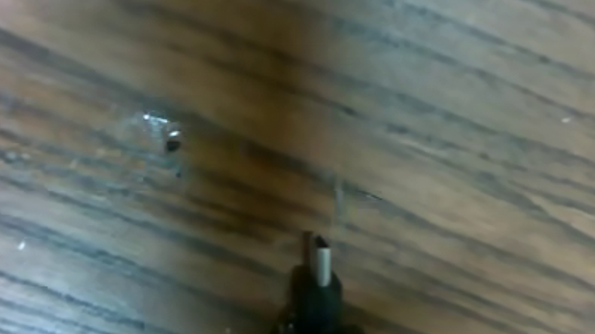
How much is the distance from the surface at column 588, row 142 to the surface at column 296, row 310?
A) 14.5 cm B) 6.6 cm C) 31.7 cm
B
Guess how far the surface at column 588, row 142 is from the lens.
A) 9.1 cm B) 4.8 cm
A
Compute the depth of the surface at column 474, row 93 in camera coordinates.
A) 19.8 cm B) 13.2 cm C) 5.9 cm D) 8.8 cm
D
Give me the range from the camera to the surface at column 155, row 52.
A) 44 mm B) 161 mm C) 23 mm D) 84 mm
D
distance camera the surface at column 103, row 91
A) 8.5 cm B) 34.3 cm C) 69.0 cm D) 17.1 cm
A
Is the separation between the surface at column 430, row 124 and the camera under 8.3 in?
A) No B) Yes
B
